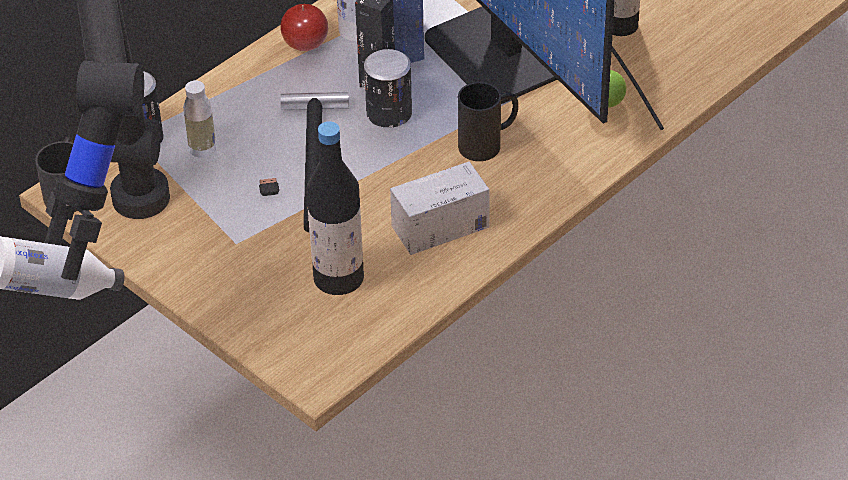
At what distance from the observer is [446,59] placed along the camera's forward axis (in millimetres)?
3495

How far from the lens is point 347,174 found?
3.005 metres

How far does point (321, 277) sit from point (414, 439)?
0.886 m

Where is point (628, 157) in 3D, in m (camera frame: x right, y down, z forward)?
(0.323, -0.130, 3.337)

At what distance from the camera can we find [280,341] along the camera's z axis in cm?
307.8

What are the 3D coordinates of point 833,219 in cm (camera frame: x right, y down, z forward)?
(83.8, -4.2, 432.5)

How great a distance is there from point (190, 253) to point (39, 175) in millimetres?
265

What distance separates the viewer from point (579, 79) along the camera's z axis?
129.44 inches

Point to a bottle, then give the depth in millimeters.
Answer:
[199,120], 3297 millimeters

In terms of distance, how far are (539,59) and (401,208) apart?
1.293ft

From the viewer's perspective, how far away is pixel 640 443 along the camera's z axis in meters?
3.925

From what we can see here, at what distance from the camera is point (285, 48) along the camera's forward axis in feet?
11.603

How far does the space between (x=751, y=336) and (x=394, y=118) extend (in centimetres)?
107.1

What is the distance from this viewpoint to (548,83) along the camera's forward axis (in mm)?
3460

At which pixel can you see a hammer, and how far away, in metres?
(312, 122), 3.369 metres

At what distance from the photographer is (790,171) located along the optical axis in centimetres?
442.6

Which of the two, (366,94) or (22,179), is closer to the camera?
(366,94)

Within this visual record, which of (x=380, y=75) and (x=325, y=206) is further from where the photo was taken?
(x=380, y=75)

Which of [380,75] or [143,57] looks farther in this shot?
[143,57]
